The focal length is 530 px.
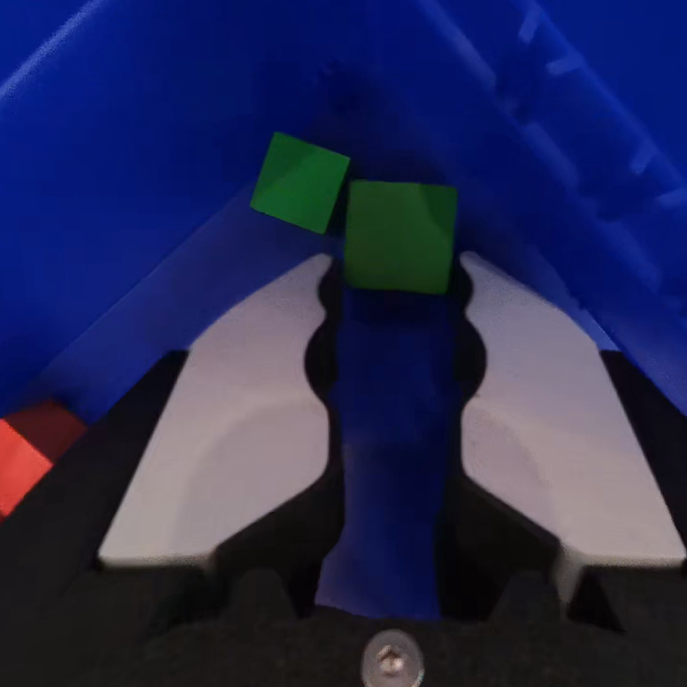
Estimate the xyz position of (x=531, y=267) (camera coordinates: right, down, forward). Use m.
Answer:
(0.053, -0.022, 0.138)

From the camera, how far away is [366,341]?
15.1 centimetres

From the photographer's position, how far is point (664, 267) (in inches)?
3.25

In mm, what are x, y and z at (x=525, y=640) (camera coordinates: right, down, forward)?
(18, 28, 52)

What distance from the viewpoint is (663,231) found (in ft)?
0.243

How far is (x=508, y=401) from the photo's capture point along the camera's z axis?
82 millimetres

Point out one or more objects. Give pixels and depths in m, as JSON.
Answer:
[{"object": "blue box", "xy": [114, 12], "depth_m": 0.077}]

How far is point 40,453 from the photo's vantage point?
0.497ft

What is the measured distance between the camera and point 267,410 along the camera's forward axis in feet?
0.278

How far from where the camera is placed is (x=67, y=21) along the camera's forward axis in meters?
0.074

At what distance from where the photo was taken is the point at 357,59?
125mm
